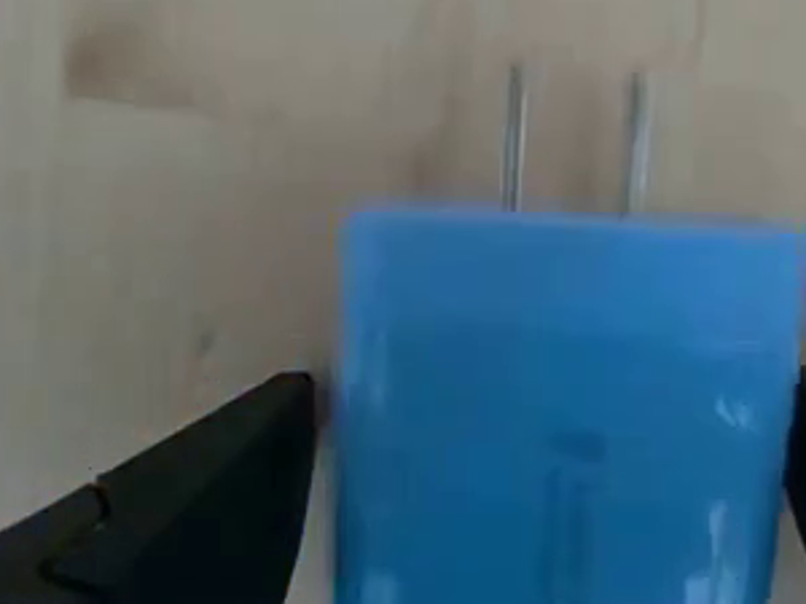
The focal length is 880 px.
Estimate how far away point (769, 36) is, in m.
0.105
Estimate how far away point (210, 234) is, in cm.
10.9
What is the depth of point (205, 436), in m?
0.085
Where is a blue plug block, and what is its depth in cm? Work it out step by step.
Position in the image: (565, 465)
Edge pixels: (334, 473), (783, 492)
Span in pixels = sqrt((783 - 334)**2 + (492 - 473)**2) = 449 px
Actual span ~ 4.8 cm
Distance from the camera = focal length * actual span / span in pixels = 880 * 4.8 / 449 = 9.4 cm
